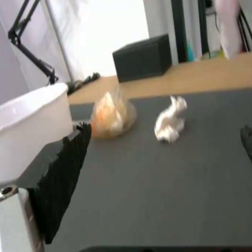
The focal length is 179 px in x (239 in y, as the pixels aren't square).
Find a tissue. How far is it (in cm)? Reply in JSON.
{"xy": [170, 121], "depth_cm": 33.5}
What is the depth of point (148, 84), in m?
0.625
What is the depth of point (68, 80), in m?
1.053
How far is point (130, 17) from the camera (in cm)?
77.2
